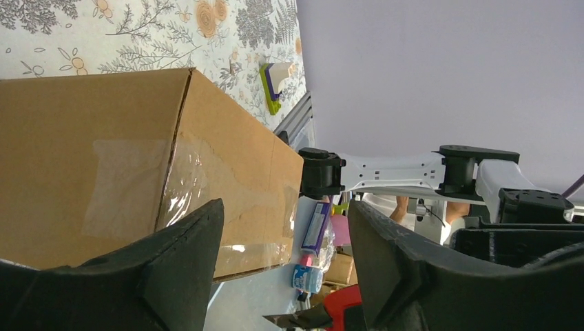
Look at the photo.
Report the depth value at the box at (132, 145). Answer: 151 millimetres
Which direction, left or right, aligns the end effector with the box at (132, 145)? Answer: left
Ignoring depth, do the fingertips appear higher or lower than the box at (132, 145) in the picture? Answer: lower
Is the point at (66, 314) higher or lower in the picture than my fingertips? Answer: lower
